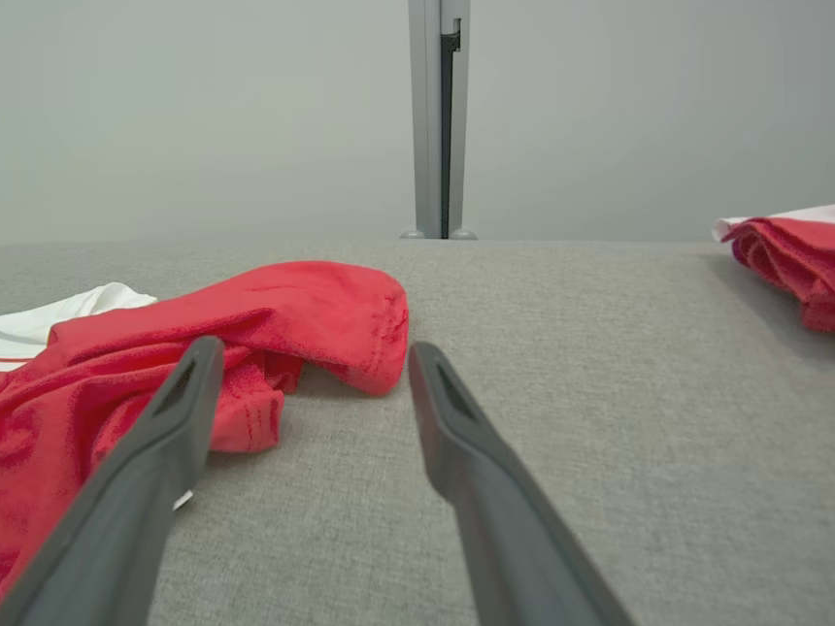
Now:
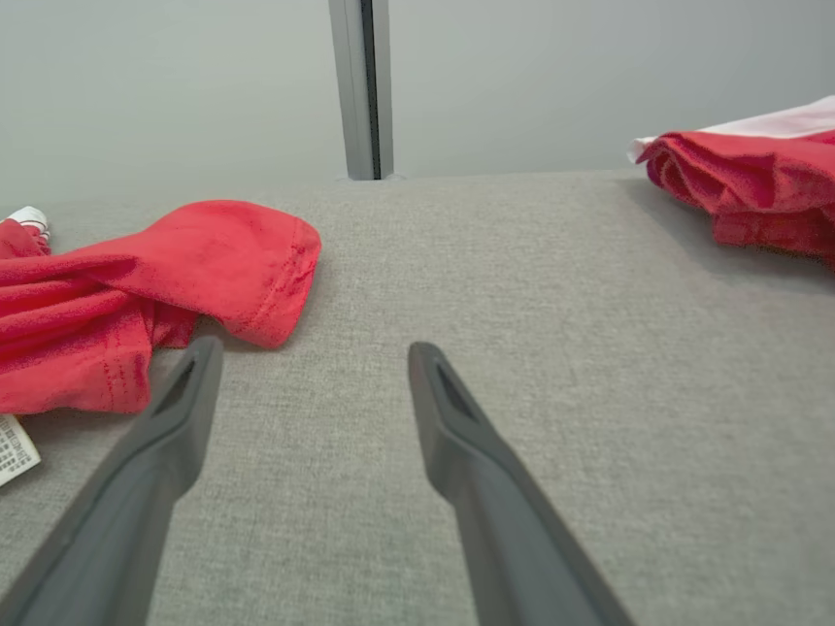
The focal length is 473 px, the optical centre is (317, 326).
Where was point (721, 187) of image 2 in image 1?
[814, 278]
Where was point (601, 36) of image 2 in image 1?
[678, 108]
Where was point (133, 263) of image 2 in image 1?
[263, 321]
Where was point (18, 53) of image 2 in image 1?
[122, 104]
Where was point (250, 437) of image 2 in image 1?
[362, 485]
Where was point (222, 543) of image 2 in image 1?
[343, 583]
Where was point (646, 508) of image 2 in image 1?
[747, 586]
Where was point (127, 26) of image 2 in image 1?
[223, 85]
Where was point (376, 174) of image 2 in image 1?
[443, 228]
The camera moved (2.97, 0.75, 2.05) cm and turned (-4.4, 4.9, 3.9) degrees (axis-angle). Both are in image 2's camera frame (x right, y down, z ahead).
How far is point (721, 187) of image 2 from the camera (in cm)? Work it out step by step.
Same point in image 1: (814, 278)
Lens distortion: too large to triangulate
Estimated depth ~ 20.6 cm
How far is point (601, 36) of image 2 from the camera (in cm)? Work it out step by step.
Same point in image 1: (678, 108)
Lens distortion: too large to triangulate
Estimated depth ~ 48.4 cm
